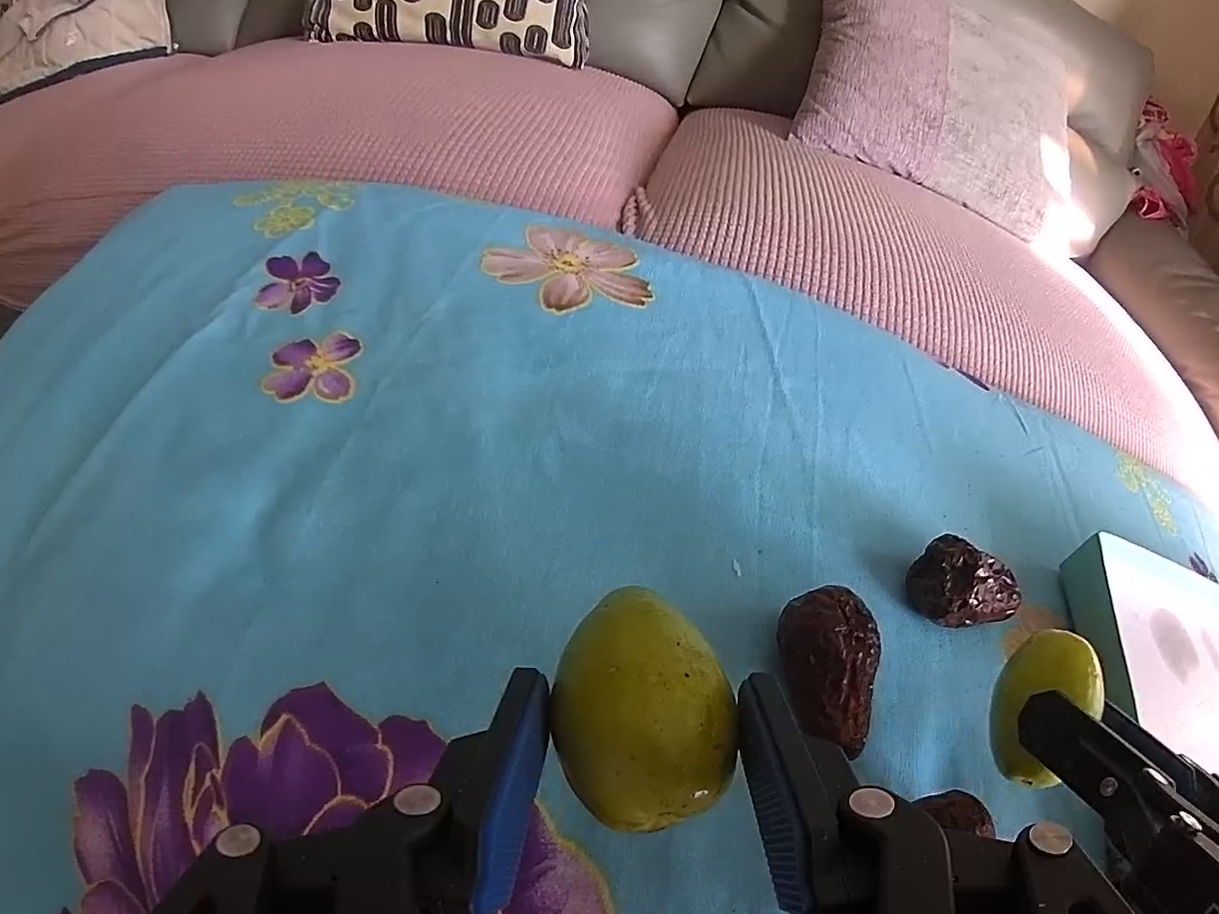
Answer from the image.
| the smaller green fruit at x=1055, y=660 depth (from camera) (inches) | 6 |
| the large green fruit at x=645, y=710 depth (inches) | 4 |
